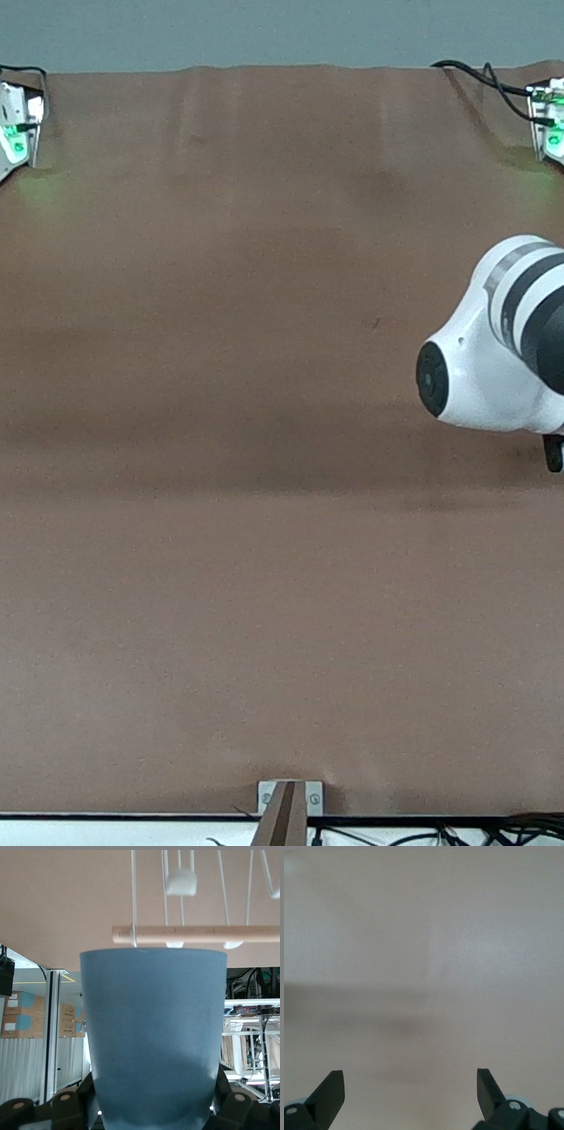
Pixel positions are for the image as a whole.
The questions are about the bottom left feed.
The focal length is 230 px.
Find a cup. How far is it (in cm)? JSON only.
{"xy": [154, 1039], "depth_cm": 9.8}
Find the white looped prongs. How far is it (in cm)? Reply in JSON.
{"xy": [180, 881], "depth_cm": 20.9}
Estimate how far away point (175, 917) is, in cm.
49.9
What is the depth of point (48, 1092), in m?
0.797
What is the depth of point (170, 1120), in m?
0.109
